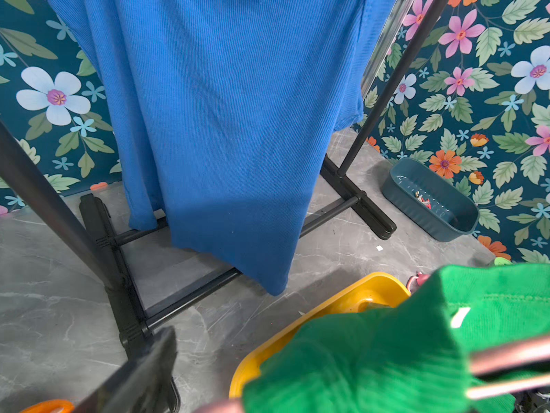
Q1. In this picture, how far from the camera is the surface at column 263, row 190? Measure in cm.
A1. approx. 27.6 cm

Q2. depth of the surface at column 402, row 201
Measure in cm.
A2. approx. 64.7 cm

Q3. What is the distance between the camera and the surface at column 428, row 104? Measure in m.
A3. approx. 0.724 m

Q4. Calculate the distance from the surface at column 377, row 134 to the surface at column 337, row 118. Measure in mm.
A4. approx. 787 mm

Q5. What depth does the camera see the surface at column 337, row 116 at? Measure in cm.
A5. approx. 19.5 cm

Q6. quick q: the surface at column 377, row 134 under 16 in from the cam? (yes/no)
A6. no

